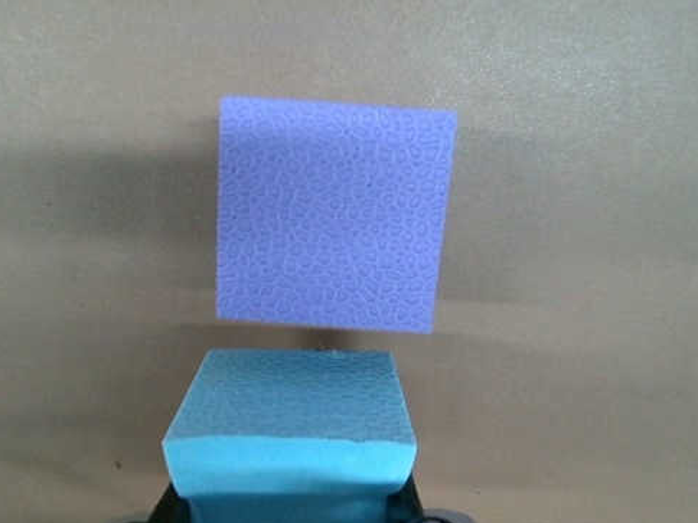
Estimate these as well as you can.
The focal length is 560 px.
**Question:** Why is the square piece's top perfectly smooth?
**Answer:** It isn't; it has a pebbled texture.

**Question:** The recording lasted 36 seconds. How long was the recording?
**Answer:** The recording lasted 36 seconds.

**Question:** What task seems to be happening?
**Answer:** Possibly picking up or placing a block.

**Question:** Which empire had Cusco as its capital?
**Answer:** Cusco was the capital of the Inca Empire.

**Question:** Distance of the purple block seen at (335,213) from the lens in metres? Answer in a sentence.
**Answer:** By my estimate, the purple block seen at (335,213) is 0.138 m from the camera.

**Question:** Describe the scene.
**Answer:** A purple-blue square piece with a pebbled pattern lies on a plain grey-brown surface. A light blue foam-like piece with dark parts beside it enters from the bottom edge. Soft shadows fall across the surface.

